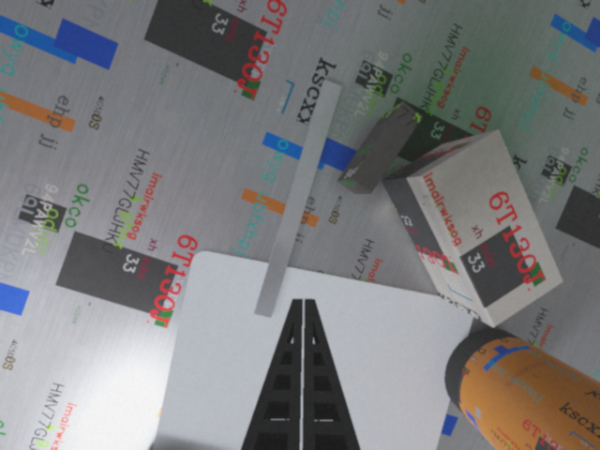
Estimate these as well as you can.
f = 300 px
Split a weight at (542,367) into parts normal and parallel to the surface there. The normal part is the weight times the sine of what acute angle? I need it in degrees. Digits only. 0
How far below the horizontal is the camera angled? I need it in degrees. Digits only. 80
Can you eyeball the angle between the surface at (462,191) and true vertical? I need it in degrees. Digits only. 90
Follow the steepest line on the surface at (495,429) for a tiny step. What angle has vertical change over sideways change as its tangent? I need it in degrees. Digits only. 90
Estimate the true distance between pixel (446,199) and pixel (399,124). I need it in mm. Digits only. 49
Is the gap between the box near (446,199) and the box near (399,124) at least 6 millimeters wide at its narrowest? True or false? True.
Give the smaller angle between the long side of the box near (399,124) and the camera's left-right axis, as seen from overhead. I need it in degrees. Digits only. 55
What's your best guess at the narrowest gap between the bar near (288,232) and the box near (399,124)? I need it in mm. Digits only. 16
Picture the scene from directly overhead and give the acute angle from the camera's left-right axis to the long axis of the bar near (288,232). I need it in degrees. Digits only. 73
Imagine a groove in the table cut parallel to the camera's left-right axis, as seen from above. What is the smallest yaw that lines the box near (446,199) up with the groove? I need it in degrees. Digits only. 60
